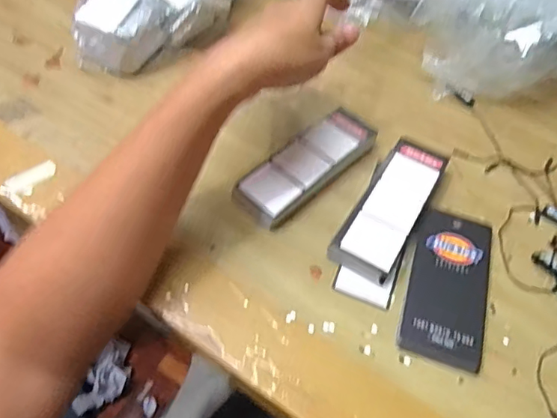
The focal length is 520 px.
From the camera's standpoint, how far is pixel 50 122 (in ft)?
1.28

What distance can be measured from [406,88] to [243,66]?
0.22 m

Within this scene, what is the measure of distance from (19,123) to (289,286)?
0.786 feet

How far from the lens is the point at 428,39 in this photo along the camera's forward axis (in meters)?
0.48

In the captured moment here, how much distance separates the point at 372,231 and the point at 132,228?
0.518ft

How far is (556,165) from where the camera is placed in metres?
0.42

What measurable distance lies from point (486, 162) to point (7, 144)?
0.37m

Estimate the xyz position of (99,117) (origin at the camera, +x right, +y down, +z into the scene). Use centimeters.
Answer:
(-13.9, -7.1, 39.4)

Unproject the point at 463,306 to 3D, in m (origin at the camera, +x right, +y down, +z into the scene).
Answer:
(0.116, 0.061, 0.333)

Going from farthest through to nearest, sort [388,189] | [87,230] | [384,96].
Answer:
[384,96], [388,189], [87,230]

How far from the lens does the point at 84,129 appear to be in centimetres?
38.5

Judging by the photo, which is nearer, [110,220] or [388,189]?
[110,220]

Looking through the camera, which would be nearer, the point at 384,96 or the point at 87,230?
the point at 87,230

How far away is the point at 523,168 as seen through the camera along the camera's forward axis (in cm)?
41.8

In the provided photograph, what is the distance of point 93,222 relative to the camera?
264mm

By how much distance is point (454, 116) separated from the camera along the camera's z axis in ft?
1.46

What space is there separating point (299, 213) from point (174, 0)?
0.701 feet

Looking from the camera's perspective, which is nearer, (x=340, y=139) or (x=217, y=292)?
(x=217, y=292)

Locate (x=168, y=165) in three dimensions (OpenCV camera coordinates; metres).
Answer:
(-0.061, -0.024, 0.280)

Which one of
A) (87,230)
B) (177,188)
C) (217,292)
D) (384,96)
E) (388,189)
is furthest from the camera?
(384,96)

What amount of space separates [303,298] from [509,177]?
199 mm

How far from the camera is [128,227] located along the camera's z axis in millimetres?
273

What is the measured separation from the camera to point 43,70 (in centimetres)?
42.3
